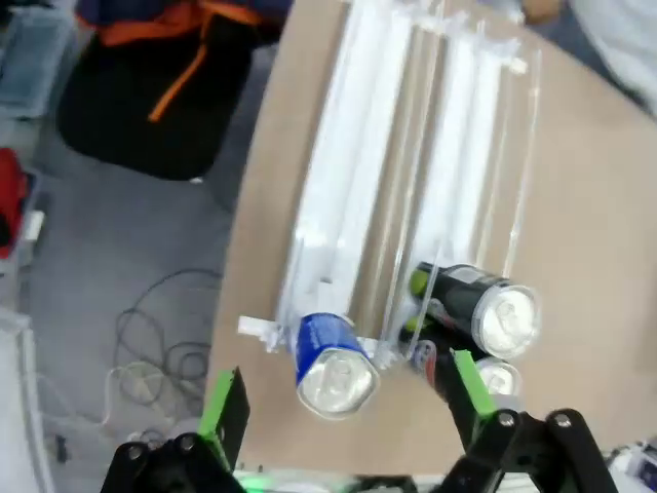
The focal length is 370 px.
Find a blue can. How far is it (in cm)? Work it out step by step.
Pixel: (336, 374)
Edge pixels: (297, 382), (361, 348)
Apparent span = √((361 − 297)² + (382 − 348)²) = 72 px
Physical span ≈ 4.7 cm
Depth = focal length × physical span / apparent span = 370 × 4.7 / 72 = 24.2 cm
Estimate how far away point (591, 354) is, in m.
0.460
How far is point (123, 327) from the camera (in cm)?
120.7
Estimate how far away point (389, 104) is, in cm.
35.1
